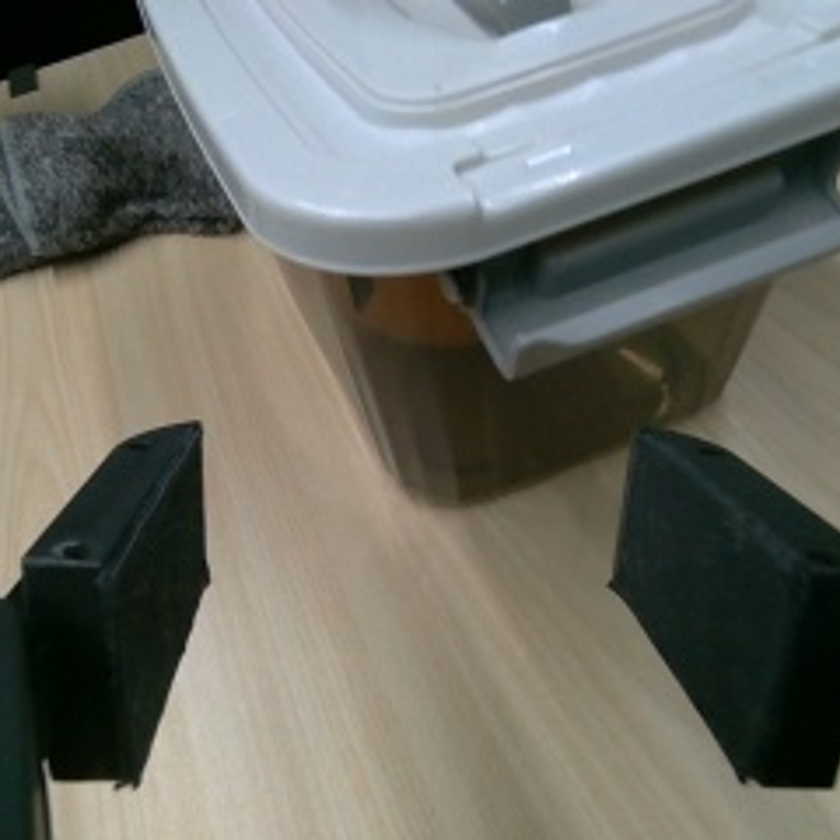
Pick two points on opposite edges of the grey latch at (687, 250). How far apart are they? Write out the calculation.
True size ~ 8.6 cm
Edges: (476, 328), (838, 196)
Size in pixels = sqrt((838 - 476)**2 + (328 - 196)**2) = 385 px
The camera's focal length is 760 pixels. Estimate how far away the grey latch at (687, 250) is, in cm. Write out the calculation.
Distance from the camera = focal length * true size / size in pixels = 760 * 8.6 / 385 = 17.0 cm
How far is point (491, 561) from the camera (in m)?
0.24
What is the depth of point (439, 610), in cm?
23.3
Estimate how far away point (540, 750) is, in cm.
20.2
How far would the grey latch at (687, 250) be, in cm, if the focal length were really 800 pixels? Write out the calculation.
Distance from the camera = focal length * true size / size in pixels = 800 * 8.6 / 385 = 17.9 cm
